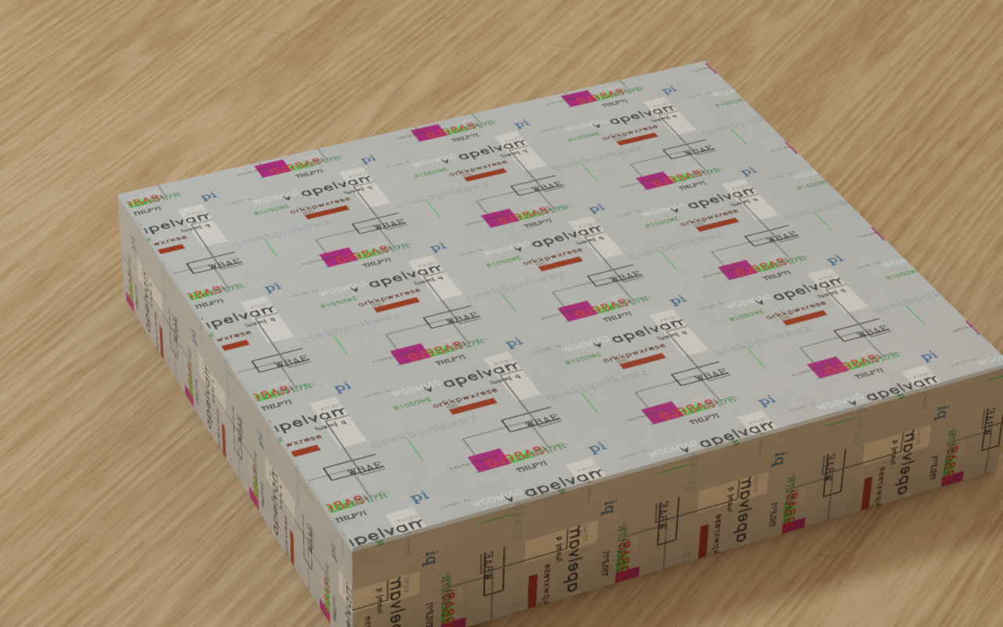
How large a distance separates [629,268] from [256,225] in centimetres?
12.2

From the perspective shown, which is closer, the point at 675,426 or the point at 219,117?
the point at 675,426

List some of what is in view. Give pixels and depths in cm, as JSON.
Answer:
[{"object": "box", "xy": [551, 348], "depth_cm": 91.2}]

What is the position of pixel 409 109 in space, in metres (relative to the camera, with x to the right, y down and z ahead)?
(-0.034, -0.076, 1.105)

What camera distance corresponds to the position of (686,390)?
0.90 meters

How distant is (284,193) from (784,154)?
0.17m

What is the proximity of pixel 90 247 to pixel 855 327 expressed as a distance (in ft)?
0.90

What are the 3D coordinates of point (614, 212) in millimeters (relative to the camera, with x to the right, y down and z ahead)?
(37, -33, 974)

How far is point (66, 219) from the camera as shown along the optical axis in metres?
1.04

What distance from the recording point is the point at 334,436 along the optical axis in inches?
34.41

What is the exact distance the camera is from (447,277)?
942 millimetres

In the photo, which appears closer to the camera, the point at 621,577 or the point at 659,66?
the point at 621,577

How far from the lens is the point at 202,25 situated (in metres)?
1.15

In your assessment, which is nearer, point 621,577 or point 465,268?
point 621,577

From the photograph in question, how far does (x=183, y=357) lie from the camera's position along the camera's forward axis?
94.9cm

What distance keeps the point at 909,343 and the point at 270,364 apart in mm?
197

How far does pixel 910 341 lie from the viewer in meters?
0.92

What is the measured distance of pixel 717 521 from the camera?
2.924ft
